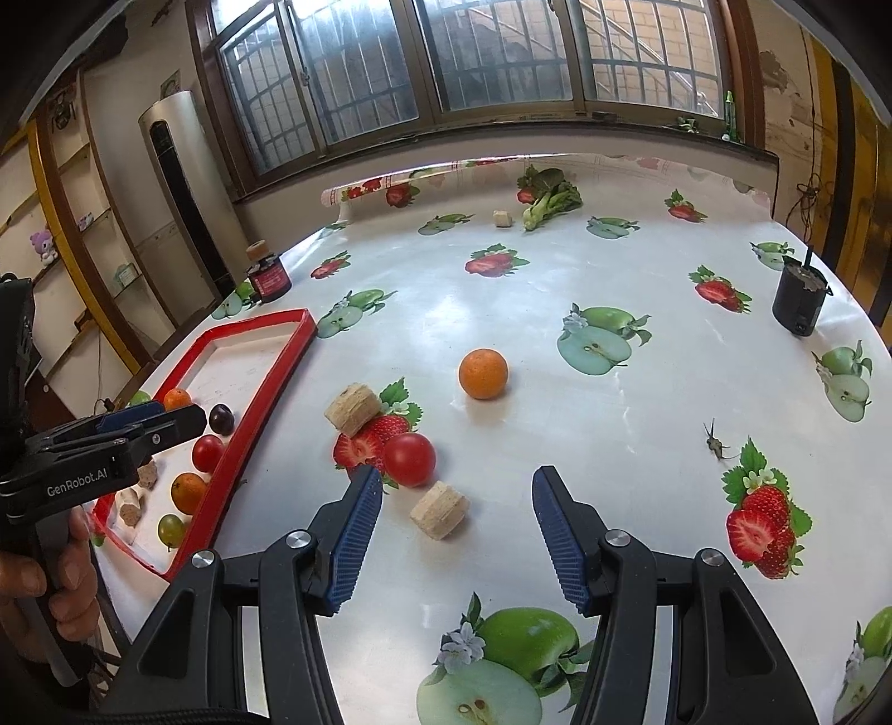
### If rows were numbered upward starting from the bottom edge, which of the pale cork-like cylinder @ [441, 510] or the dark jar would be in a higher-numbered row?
The dark jar

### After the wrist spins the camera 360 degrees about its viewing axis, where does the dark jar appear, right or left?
Left

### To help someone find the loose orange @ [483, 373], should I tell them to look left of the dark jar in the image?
No

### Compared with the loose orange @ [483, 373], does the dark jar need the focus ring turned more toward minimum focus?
No

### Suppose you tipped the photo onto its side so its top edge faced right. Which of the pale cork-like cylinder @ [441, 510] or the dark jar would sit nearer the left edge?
The pale cork-like cylinder

